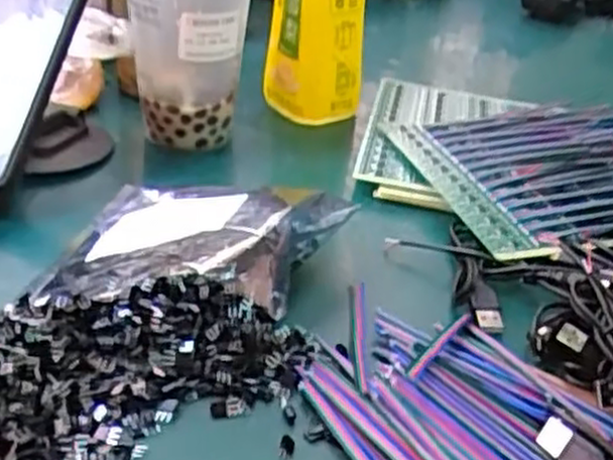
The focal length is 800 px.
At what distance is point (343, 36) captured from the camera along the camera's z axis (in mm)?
545

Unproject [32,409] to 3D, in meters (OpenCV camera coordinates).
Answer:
(-0.107, 0.070, 0.320)

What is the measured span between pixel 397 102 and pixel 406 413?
315 mm

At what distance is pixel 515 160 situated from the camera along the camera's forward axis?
0.51 m

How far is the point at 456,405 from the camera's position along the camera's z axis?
327 mm

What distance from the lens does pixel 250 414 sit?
13.25 inches

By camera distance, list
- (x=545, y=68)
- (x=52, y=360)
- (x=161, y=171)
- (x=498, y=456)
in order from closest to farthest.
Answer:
(x=498, y=456)
(x=52, y=360)
(x=161, y=171)
(x=545, y=68)

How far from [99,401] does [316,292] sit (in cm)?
13.6

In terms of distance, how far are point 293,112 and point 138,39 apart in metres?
0.13

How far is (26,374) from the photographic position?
0.33m

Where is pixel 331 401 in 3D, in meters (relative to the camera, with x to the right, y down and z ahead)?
(0.011, 0.072, 0.337)

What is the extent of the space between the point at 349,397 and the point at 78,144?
0.28 m

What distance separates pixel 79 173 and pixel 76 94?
75 mm

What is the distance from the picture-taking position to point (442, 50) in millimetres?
879

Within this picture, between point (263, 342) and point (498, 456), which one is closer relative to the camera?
point (498, 456)

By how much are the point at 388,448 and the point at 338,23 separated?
1.054ft

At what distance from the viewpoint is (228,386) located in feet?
1.13

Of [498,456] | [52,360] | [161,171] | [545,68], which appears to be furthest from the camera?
[545,68]

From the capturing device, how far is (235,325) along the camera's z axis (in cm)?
35.8

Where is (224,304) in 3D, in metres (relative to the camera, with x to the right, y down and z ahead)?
(-0.037, 0.033, 0.365)

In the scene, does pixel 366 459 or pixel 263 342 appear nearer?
pixel 366 459

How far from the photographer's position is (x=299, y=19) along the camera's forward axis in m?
0.54

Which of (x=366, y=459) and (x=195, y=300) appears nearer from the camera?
(x=366, y=459)
